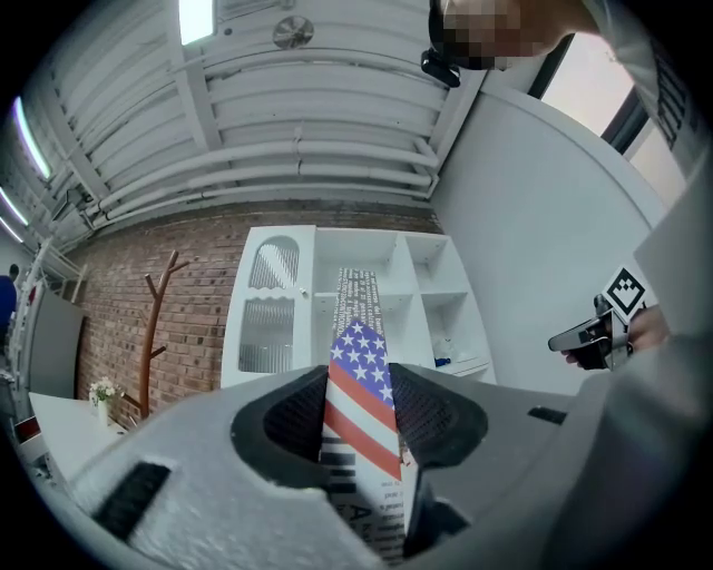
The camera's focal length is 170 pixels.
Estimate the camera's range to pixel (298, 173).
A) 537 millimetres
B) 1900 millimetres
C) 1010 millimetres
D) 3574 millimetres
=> C)
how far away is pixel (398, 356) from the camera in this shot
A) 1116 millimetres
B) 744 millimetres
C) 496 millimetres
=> B)
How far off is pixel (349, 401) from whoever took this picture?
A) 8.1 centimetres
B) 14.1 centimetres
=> A)
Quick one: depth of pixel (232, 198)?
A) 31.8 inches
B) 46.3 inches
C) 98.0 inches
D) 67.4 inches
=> B)
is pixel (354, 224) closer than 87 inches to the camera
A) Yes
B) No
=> A)
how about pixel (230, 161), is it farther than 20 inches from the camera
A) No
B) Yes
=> B)
